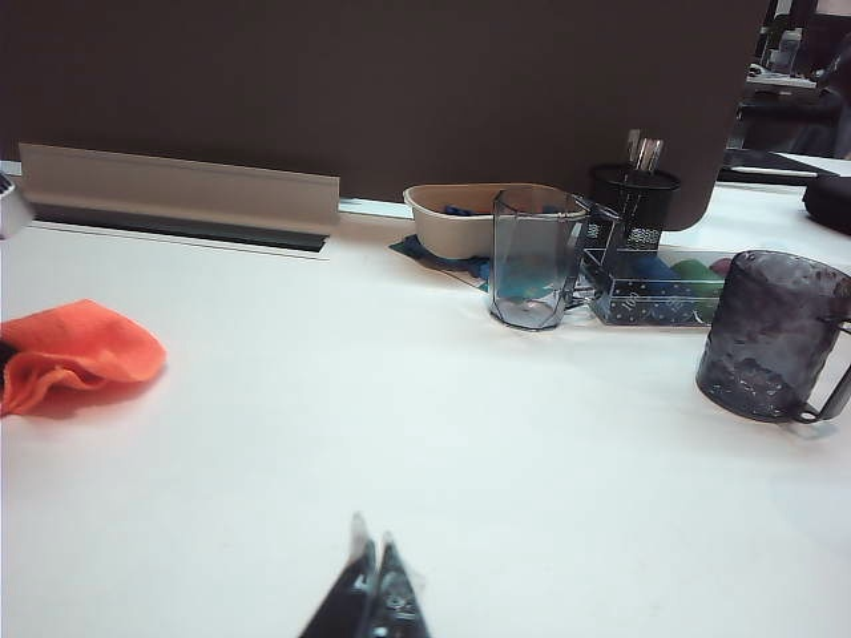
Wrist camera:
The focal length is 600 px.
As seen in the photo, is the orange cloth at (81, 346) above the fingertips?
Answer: Yes.
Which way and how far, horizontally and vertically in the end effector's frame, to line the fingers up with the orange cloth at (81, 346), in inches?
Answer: 8.3 in left, 5.0 in down.
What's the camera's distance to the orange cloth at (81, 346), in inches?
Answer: 14.6 in.
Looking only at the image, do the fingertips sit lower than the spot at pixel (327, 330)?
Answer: Yes.
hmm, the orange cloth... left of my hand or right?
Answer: Left.
